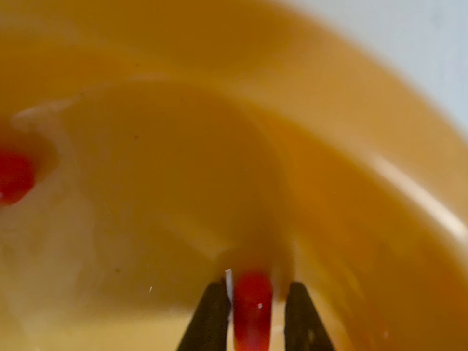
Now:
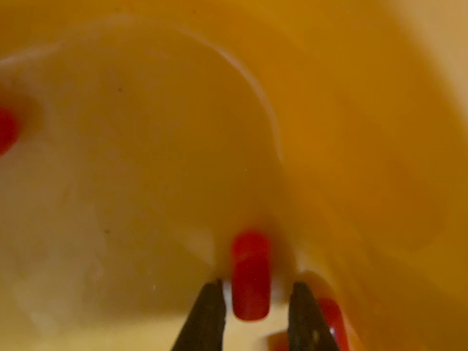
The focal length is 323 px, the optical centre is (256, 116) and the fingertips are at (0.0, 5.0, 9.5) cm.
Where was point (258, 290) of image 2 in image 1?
[263, 329]
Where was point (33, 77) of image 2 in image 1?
[53, 126]
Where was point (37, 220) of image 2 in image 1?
[49, 258]
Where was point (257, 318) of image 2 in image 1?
out of view
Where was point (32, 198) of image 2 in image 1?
[45, 238]
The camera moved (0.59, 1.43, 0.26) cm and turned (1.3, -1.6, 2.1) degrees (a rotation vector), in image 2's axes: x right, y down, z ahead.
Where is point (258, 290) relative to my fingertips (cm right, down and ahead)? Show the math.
Match in image 1: (263, 329)
Lens distortion: small
With the camera's turn undone = (263, 329) rotated by (-1.3, 1.6, -2.1) degrees = (280, 339)
Shift in y = 339 - 290 = 49 px
Pixels from centre = 339 - 116 = 223 px
Depth = (focal length * move down - pixels from centre * move ahead) / shift = (323 * 1.43 - 223 * 0.26) / 49 = (461.89 - 57.98) / 49 = 403.91 / 49 = 8.2 cm
Right of the camera: about 0.0 cm
Down from the camera: about 4.2 cm
Offset = (right, down, depth) - fingertips = (0.0, 4.2, 8.2) - (0.0, 5.0, 9.5) = (0.0, -0.8, -1.3) cm
Between the fingers? maybe
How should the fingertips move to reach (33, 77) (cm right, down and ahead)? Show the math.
Match in image 1: (53, 126)
Lens distortion: small
With the camera's turn undone = (53, 126) rotated by (-1.3, 1.6, -2.1) degrees = (66, 140)
Shift in y = 140 - 77 = 63 px
Pixels from centre = 140 - 116 = 24 px
Depth = (focal length * move down - pixels from centre * move ahead) / shift = (323 * 1.43 - 24 * 0.26) / 63 = (461.89 - 6.24) / 63 = 455.65 / 63 = 7.2 cm
Right of the camera = (x - centre x) * depth / focal length = (33 - 256) * 7.2 / 323 = -5.0 cm
Down from the camera = (y - centre y) * depth / focal length = (77 - 116) * 7.2 / 323 = -0.9 cm
Offset = (right, down, depth) - fingertips = (-5.0, -0.9, 7.2) - (0.0, 5.0, 9.5) = (-5.0, -5.9, -2.3) cm
Between the fingers? no
